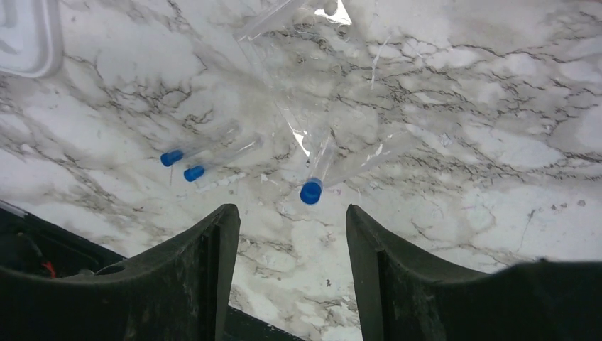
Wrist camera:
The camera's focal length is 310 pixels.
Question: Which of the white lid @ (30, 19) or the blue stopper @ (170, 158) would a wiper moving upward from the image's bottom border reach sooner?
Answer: the blue stopper

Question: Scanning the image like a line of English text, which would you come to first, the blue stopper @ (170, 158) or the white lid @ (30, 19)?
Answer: the white lid

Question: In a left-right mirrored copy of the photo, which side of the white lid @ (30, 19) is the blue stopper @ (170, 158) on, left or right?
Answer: left

